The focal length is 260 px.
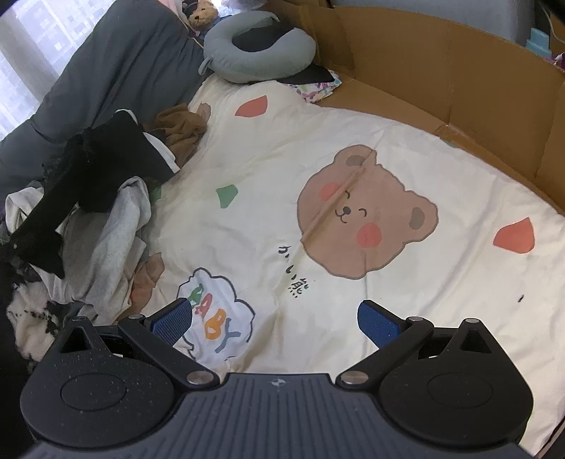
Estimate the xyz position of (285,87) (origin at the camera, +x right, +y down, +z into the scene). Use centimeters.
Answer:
(1.0, -34.7, 52.2)

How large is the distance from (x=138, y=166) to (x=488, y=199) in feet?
2.024

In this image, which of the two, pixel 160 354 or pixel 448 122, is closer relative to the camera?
pixel 160 354

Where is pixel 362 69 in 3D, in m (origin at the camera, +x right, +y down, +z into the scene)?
(0.199, -0.417, 0.518)

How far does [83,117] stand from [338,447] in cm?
80.5

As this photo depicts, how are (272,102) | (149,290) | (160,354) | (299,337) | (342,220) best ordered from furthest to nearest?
(272,102)
(149,290)
(342,220)
(299,337)
(160,354)

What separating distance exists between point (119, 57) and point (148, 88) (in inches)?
5.22

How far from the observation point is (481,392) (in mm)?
41

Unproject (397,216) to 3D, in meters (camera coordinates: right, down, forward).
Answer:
(0.158, -0.033, 0.332)

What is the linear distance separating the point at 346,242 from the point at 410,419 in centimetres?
30.9

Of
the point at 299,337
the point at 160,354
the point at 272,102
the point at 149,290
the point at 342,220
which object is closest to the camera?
the point at 160,354

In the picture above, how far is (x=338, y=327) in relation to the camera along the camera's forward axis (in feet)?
0.956

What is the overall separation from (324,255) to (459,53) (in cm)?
40.3

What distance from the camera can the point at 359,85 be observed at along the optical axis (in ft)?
1.797

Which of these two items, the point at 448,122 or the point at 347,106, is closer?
the point at 448,122

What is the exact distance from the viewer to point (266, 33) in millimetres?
521

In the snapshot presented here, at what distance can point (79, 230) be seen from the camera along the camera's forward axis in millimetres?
431

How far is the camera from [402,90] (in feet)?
1.515

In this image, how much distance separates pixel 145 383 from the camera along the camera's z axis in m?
0.050

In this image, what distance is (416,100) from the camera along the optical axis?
44.4 centimetres

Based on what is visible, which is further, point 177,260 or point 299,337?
point 177,260

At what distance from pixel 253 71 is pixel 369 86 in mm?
280

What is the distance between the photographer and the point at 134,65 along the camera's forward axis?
0.495 metres
